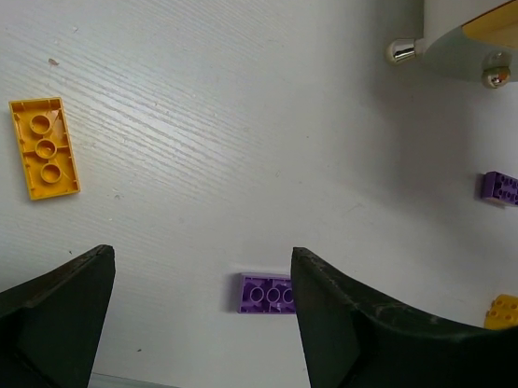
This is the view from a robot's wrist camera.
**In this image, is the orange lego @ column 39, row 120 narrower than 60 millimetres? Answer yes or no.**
yes

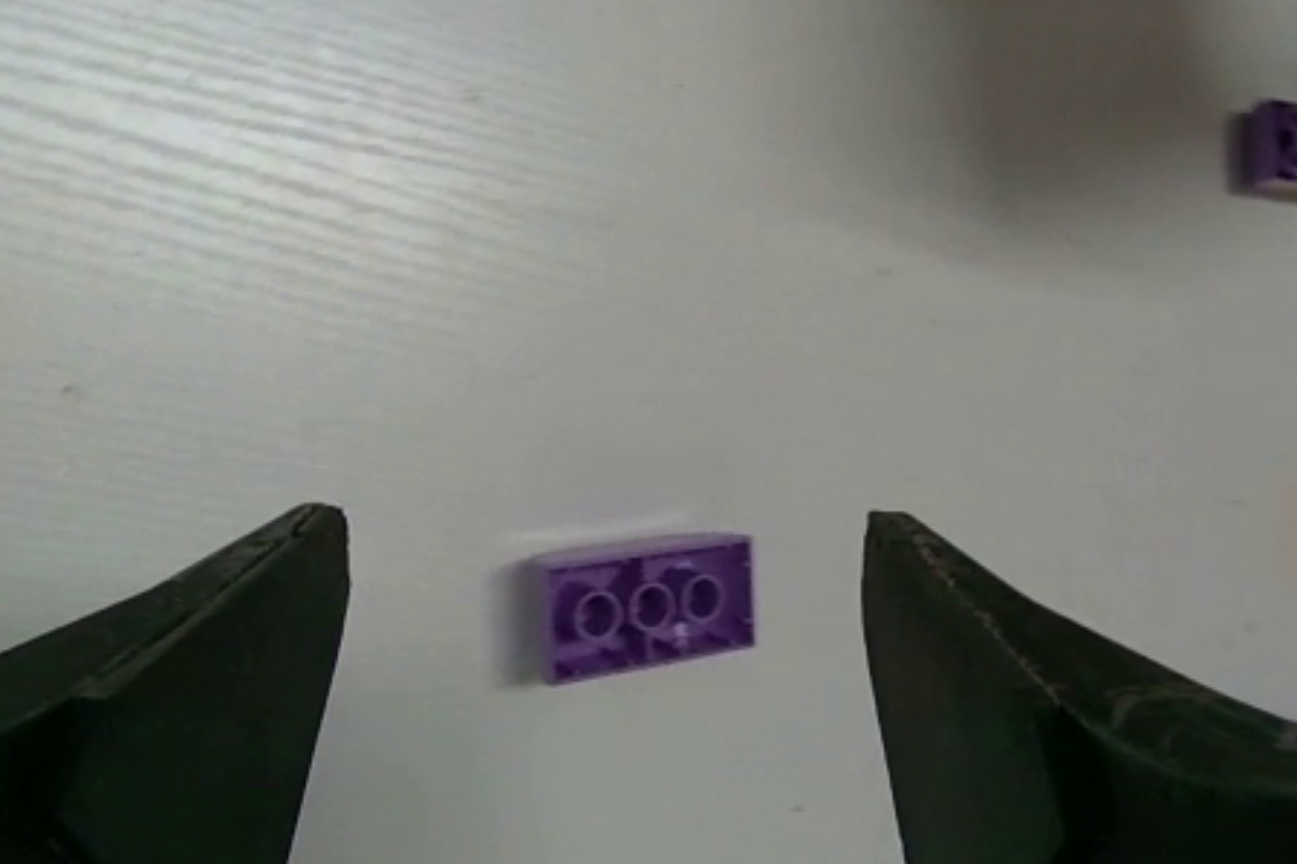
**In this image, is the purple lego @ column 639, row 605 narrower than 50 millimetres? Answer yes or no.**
yes

